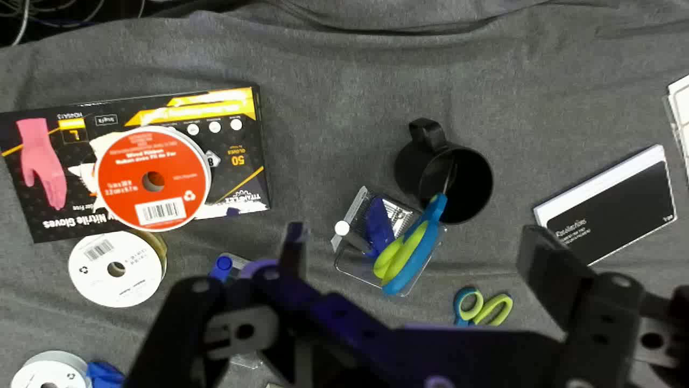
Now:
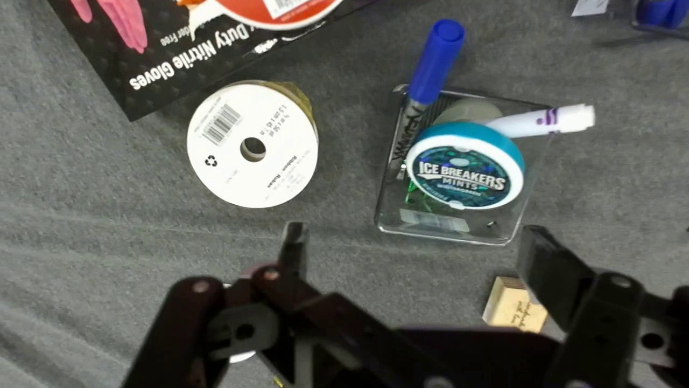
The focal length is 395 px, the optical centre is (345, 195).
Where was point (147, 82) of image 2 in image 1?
[55, 225]
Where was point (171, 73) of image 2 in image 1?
[73, 224]
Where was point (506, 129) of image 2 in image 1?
hidden
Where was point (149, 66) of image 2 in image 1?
[60, 217]
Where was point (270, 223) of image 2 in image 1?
[114, 316]
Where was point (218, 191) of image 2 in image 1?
[82, 290]
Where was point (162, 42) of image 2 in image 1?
[74, 208]
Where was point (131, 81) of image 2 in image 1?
[44, 222]
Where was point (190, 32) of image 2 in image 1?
[93, 208]
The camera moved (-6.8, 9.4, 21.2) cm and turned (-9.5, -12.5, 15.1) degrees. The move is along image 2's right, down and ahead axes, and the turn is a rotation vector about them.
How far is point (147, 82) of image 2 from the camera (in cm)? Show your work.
In image 1: (55, 225)
Lens distortion: small
With the camera's turn undone = (55, 225) rotated by (9.5, 12.5, -15.1) degrees = (180, 215)
Parallax in y = 215 - 82 = 133 px
Pixels from centre = 215 - 195 = 20 px
Depth = (focal length * move down - pixels from centre * move ahead) / parallax = (395 * 9.4 - 20 * 21.2) / 133 = (3713 - 424) / 133 = 3289 / 133 = 24.7 cm
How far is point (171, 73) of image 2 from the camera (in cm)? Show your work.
In image 1: (73, 224)
Lens distortion: small
With the camera's turn undone = (73, 224) rotated by (9.5, 12.5, -15.1) degrees = (193, 210)
Parallax in y = 210 - 73 = 137 px
Pixels from centre = 210 - 195 = 15 px
Depth = (focal length * move down - pixels from centre * move ahead) / parallax = (395 * 9.4 - 15 * 21.2) / 137 = (3713 - 318) / 137 = 3395 / 137 = 24.8 cm
